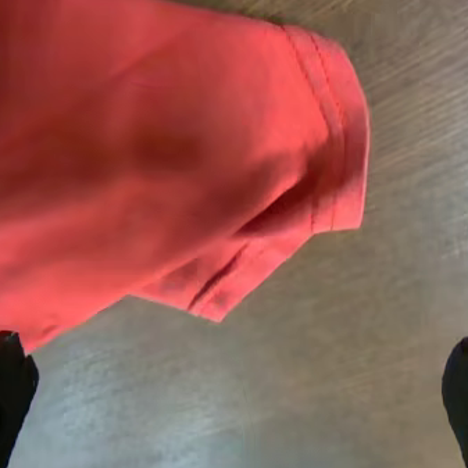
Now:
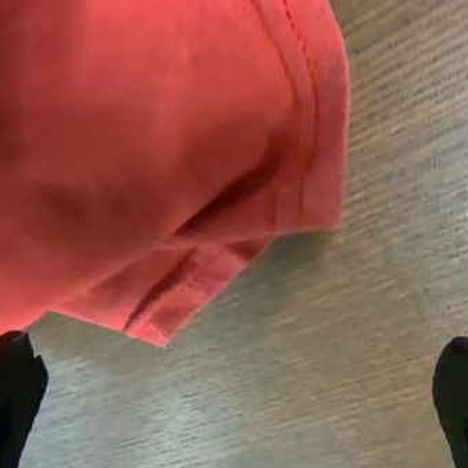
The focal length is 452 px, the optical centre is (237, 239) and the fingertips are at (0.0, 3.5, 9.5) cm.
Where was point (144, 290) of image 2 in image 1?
[208, 276]
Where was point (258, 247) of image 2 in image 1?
[298, 244]
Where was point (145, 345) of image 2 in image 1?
[204, 321]
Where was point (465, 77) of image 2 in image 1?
[451, 122]
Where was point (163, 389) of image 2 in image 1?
[213, 360]
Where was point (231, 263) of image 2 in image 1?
[275, 255]
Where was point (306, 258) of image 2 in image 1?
[330, 254]
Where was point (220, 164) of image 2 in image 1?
[272, 181]
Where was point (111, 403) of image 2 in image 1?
[168, 373]
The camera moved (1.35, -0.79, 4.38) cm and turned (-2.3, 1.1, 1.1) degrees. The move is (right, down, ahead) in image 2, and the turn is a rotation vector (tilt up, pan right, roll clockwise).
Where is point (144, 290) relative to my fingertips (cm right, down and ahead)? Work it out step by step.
Same point in image 1: (208, 276)
Lens distortion: small
Without the rotation = (208, 276) rotated by (2.3, -1.1, -1.1) degrees = (200, 258)
Parallax in x = 200 - 144 = 56 px
Pixels from centre = 200 - 237 = -37 px
Depth = (focal length · move right - pixels from centre · move ahead) / parallax = (452 · 1.35 - (-37) · 4.38) / 56 = (610.2 - (-162.06)) / 56 = 772.26 / 56 = 13.8 cm
Right of the camera = (x - centre x) · depth / focal length = (144 - 237) · 13.8 / 452 = -2.8 cm
Down from the camera = (y - centre y) · depth / focal length = (290 - 239) · 13.8 / 452 = 1.6 cm
Offset = (right, down, depth) - fingertips = (-2.8, 1.6, 13.8) - (0.0, 3.5, 9.5) = (-2.8, -1.9, 4.3) cm
Between the fingers? no
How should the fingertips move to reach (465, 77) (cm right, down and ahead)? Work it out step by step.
Same point in image 1: (451, 122)
Lens distortion: small
Without the rotation = (451, 122) rotated by (2.3, -1.1, -1.1) degrees = (440, 100)
Parallax in x = 440 - 465 = -25 px
Pixels from centre = 440 - 237 = 203 px
Depth = (focal length · move right - pixels from centre · move ahead) / parallax = (452 · 1.35 - 203 · 4.38) / (-25) = (610.2 - 889.14) / (-25) = -278.94 / (-25) = 11.2 cm
Right of the camera = (x - centre x) · depth / focal length = (465 - 237) · 11.2 / 452 = 5.6 cm
Down from the camera = (y - centre y) · depth / focal length = (77 - 239) · 11.2 / 452 = -4.0 cm
Offset = (right, down, depth) - fingertips = (5.6, -4.0, 11.2) - (0.0, 3.5, 9.5) = (5.6, -7.5, 1.7) cm
Between the fingers? no
